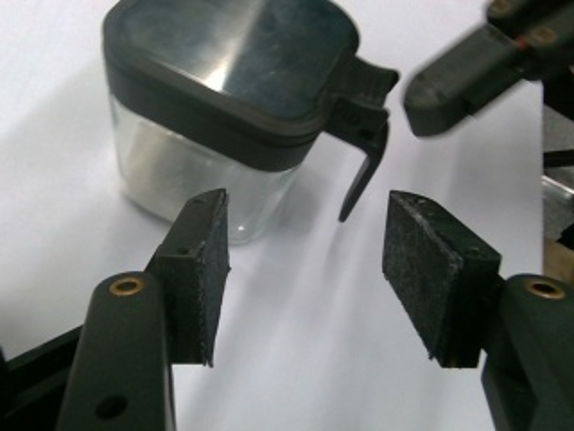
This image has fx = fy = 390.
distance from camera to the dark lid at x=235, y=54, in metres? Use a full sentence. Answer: From where the picture was taken, the dark lid at x=235, y=54 is about 0.125 m away.
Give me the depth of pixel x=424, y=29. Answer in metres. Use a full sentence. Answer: From where the picture was taken, pixel x=424, y=29 is about 0.314 m away.
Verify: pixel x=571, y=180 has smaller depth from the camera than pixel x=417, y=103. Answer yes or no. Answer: no
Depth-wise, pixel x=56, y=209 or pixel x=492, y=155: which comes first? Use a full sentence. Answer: Between pixel x=56, y=209 and pixel x=492, y=155, the lens is nearest to pixel x=56, y=209.
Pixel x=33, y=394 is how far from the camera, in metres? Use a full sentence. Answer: Looking through the camera, pixel x=33, y=394 is about 0.060 m away.
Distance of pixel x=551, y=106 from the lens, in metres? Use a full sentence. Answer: Measured from the camera, pixel x=551, y=106 is 1.234 m away.
